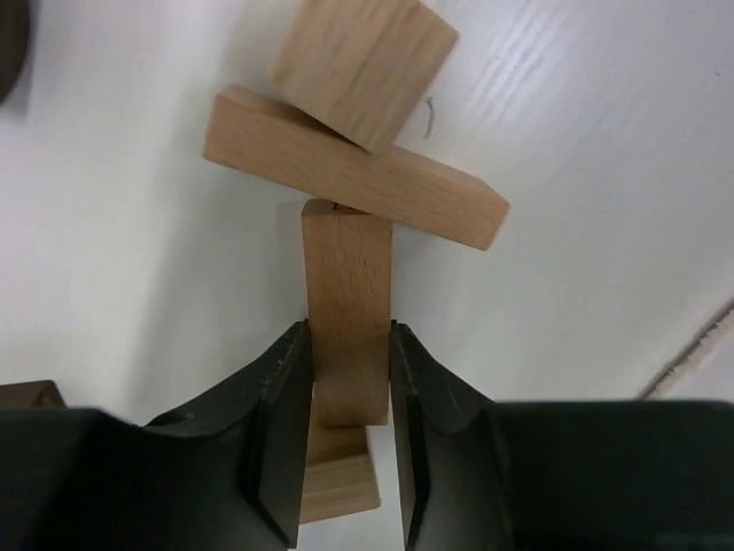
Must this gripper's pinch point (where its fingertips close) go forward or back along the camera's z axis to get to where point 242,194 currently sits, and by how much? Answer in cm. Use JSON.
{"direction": "back", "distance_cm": 2.2}

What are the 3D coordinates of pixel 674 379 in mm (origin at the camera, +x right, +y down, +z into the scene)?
(122, 42, 179)

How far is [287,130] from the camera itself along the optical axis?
0.097 m

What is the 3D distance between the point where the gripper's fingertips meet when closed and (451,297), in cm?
3.6

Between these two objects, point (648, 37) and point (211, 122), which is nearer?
point (211, 122)

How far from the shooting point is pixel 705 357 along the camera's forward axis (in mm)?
175

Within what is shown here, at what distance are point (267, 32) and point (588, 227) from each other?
0.112 metres

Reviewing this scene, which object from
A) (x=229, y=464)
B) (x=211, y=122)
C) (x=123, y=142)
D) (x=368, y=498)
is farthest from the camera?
(x=368, y=498)

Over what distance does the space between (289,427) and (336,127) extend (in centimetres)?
6.4

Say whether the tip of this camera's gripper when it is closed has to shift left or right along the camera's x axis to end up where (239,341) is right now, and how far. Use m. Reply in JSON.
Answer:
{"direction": "left", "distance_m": 0.037}

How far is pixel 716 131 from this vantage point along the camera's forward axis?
0.445ft

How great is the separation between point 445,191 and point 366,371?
0.201ft

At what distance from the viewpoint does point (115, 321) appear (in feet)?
0.462

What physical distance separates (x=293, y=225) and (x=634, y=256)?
0.116 meters

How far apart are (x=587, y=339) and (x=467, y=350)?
0.154 feet

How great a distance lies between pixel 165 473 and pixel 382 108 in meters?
0.076

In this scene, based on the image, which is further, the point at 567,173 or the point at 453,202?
the point at 567,173

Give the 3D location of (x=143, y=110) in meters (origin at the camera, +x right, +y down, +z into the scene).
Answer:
(-0.058, -0.042, 0.114)

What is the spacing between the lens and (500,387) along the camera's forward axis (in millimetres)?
174

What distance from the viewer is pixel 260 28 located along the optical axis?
0.108 meters

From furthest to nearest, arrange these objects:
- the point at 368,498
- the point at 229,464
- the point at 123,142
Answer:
the point at 368,498, the point at 123,142, the point at 229,464

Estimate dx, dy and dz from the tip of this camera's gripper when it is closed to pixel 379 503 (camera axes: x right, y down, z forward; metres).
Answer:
(0.009, 0.059, 0.004)

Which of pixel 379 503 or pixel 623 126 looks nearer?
pixel 623 126

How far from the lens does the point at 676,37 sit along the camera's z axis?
4.78 inches

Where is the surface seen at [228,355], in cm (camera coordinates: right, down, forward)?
(-4.8, 2.7, 15.2)

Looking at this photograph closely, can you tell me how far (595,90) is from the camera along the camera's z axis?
0.411 feet

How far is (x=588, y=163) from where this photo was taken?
135 mm
